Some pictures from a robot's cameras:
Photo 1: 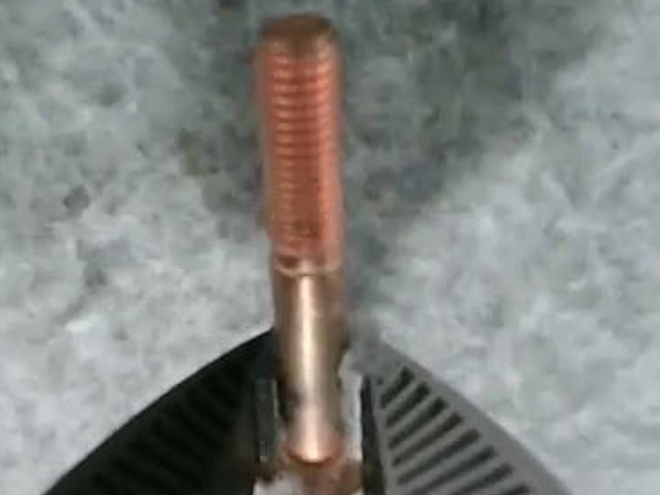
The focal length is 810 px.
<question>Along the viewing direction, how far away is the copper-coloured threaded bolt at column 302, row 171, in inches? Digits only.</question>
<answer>4</answer>
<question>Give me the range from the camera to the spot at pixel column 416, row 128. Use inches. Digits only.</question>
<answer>5</answer>
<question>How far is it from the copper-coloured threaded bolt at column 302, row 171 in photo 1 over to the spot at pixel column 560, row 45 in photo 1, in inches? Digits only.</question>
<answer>2</answer>
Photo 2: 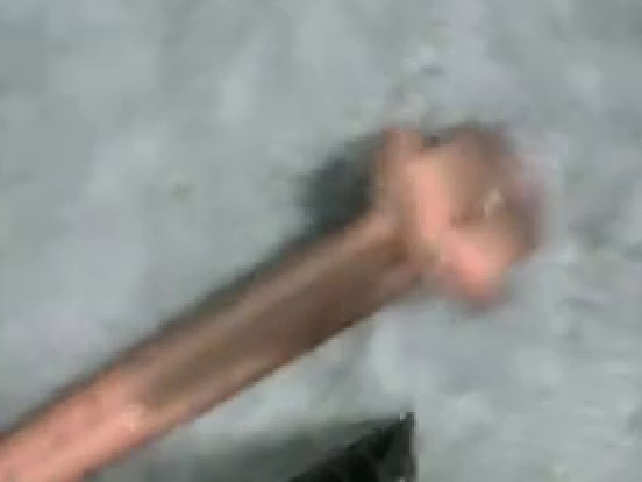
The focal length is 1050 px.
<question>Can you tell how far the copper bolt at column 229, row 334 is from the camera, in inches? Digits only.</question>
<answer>5</answer>
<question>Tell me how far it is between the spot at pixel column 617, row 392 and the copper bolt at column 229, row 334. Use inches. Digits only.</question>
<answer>2</answer>
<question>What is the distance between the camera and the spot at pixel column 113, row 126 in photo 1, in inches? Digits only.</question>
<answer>5</answer>
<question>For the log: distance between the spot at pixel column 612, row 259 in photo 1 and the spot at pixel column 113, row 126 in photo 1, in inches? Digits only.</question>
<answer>3</answer>
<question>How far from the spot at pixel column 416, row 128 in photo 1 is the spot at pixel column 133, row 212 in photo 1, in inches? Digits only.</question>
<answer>2</answer>
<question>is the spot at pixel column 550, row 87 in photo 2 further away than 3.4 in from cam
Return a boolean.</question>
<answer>True</answer>
